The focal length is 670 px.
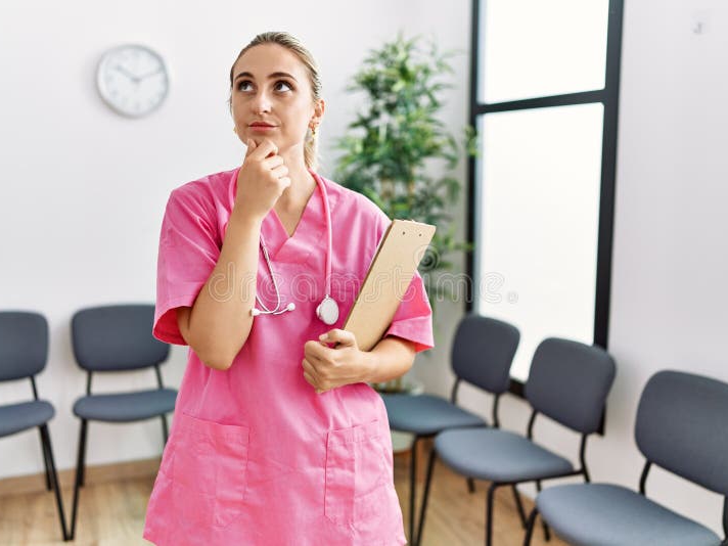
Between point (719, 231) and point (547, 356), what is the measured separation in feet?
2.52

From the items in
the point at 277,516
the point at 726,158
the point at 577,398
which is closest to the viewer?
the point at 277,516

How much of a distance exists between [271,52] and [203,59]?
2233 millimetres

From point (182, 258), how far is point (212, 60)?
236 cm

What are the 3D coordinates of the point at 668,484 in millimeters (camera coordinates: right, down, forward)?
(996, 691, 2203)

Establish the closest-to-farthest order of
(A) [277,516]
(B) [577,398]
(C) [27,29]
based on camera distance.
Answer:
(A) [277,516]
(B) [577,398]
(C) [27,29]

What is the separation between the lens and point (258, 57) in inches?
41.0

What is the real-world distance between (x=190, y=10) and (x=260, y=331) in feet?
8.12

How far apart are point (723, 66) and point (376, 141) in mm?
1459

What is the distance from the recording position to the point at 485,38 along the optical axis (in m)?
3.18

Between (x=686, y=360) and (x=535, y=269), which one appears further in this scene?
(x=535, y=269)

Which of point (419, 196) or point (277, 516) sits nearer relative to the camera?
point (277, 516)

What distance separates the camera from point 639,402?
7.02ft

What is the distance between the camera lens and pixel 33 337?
2.86 m

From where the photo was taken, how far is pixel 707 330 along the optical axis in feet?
6.74

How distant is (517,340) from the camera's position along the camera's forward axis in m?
2.65

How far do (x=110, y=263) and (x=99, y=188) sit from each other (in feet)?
1.11

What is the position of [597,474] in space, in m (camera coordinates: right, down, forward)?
(0.87, 0.75, 2.50)

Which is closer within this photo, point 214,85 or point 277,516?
point 277,516

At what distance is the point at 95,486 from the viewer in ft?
10.1

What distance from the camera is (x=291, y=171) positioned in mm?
1106

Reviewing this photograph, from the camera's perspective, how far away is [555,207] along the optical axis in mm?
2769

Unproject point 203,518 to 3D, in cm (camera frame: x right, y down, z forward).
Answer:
(-24, 37, 101)
